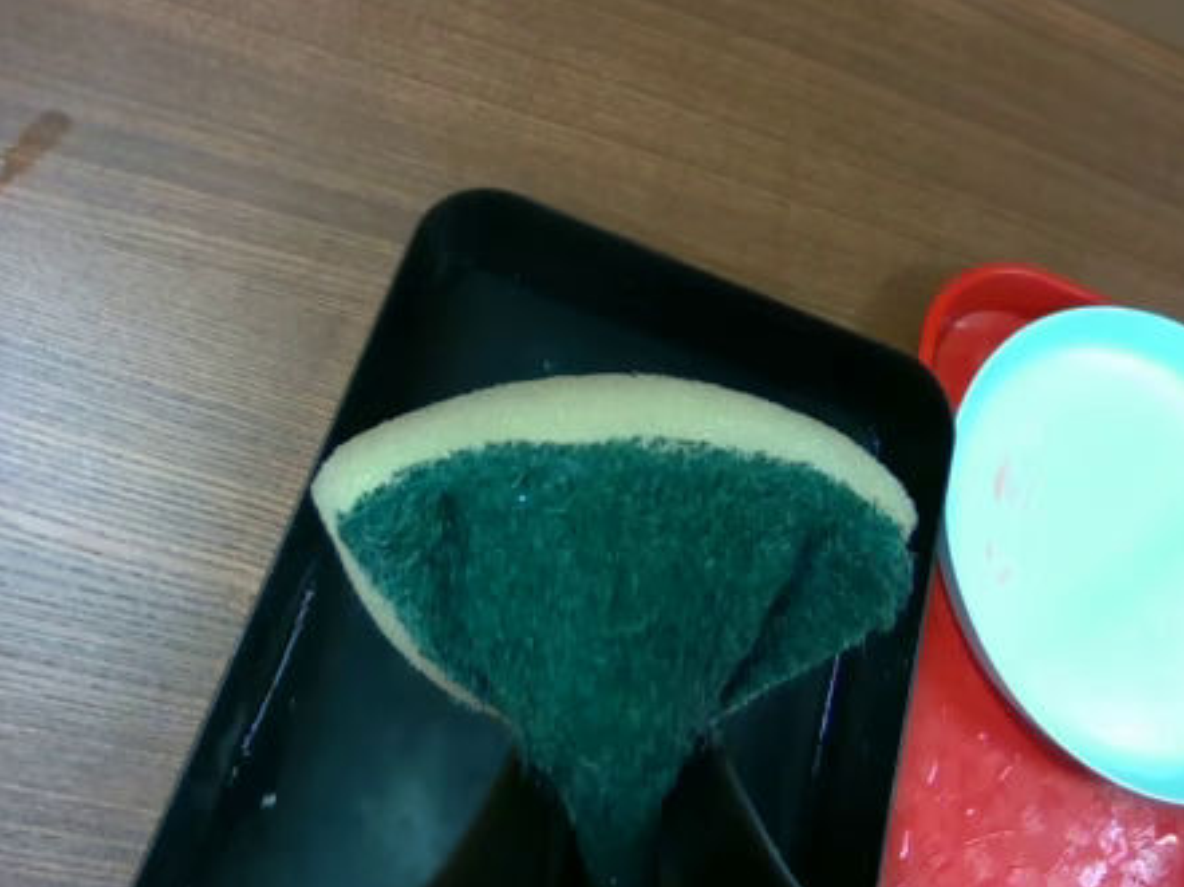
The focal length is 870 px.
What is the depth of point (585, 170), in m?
0.330
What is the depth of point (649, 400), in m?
0.074
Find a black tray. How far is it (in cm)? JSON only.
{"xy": [341, 770], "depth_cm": 24.9}
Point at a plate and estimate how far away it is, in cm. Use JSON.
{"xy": [1150, 539], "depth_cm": 34.4}
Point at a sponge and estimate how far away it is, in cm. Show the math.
Position in the image: (622, 537)
Endpoints: (464, 702), (815, 420)
Size in pixels = √((815 - 464)² + (702 - 420)²) = 450 px
Physical size ≈ 4.0 cm
Distance from the camera = focal length × physical size / size in pixels = 870 × 4.0 / 450 = 7.7 cm
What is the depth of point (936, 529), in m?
0.280
